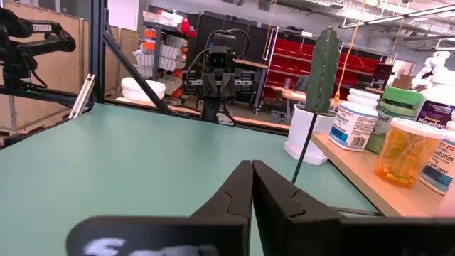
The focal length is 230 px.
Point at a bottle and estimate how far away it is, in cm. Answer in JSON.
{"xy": [356, 117], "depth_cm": 31.5}
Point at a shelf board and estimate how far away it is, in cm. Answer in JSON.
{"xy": [400, 202], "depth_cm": 21.3}
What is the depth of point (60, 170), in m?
0.390
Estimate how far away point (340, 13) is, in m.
4.358
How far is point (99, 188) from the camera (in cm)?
36.5
